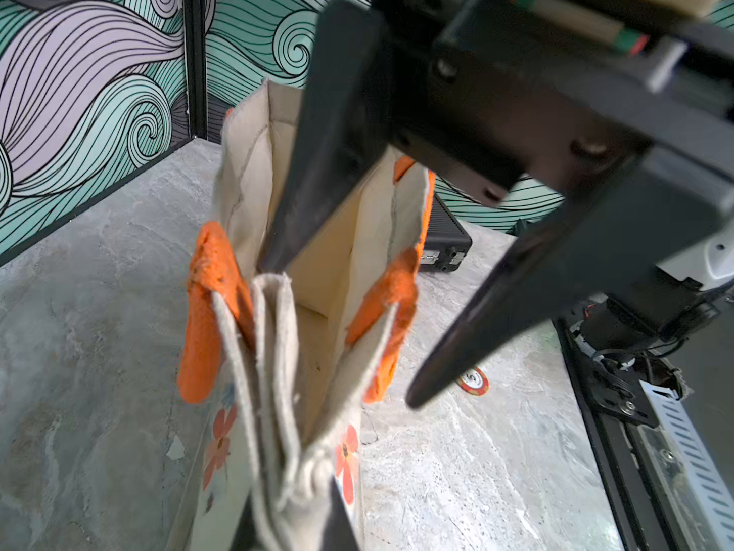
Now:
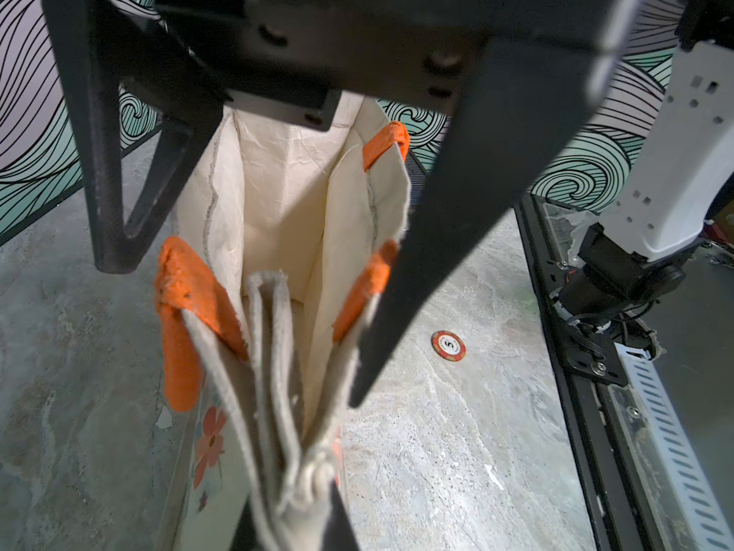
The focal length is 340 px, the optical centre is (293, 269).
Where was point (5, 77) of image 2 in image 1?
[28, 93]
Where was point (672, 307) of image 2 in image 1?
[694, 345]
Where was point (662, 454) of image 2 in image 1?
[701, 502]
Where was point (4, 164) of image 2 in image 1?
[19, 178]
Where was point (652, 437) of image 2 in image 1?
[690, 484]
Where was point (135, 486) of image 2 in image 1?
[143, 524]
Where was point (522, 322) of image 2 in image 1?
[543, 356]
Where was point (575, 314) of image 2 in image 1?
[598, 350]
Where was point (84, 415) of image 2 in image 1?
[91, 442]
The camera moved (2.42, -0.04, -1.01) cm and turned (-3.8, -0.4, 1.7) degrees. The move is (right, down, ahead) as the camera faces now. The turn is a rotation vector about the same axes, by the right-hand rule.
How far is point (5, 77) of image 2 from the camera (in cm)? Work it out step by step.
Same point in image 1: (28, 93)
Lens distortion: small, but non-square pixels can throw off triangulation
Depth by eye ~ 44.1 cm
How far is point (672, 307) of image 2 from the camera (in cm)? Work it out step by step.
Same point in image 1: (694, 345)
Lens distortion: small
Corrected for the turn = (694, 345) rotated by (3.8, 0.4, -1.7) degrees = (697, 310)
Parallax in x = 697 - 672 = 25 px
Pixels from centre = 697 - 293 = 404 px
Depth = (focal length * move right - pixels from centre * move ahead) / parallax = (340 * 2.42 - 404 * (-1.01)) / 25 = (822.8 - (-408.04)) / 25 = 1230.84 / 25 = 49.2 cm
